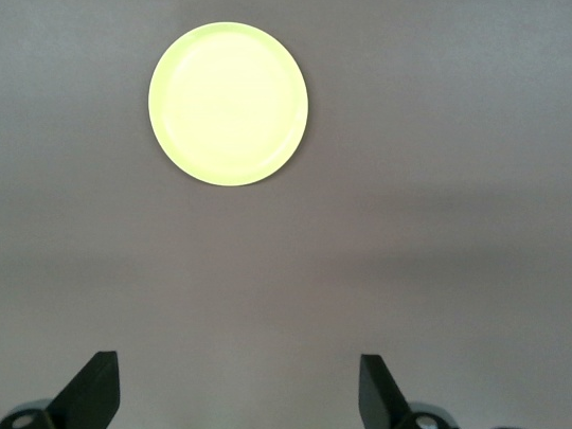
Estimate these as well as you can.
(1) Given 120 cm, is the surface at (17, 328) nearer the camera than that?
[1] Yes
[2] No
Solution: 1
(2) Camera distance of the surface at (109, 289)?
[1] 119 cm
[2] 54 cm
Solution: 2
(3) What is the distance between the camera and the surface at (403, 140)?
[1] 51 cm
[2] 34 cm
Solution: 1
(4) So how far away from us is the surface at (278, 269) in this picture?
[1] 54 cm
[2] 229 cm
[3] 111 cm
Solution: 1
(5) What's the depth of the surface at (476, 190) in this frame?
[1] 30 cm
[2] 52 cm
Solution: 2
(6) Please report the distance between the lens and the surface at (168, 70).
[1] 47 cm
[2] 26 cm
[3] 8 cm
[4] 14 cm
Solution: 1
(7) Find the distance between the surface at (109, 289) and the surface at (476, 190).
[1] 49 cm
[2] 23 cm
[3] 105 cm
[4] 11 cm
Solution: 1
